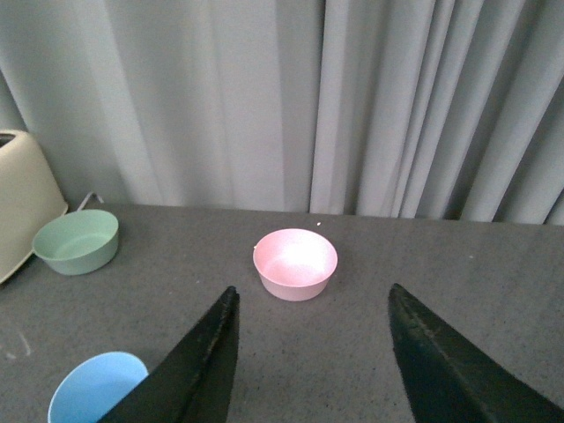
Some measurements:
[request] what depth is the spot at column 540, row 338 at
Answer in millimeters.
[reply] 449 mm
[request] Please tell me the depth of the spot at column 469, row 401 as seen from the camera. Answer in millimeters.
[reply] 63 mm
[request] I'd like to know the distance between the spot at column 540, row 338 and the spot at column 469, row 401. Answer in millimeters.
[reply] 505 mm
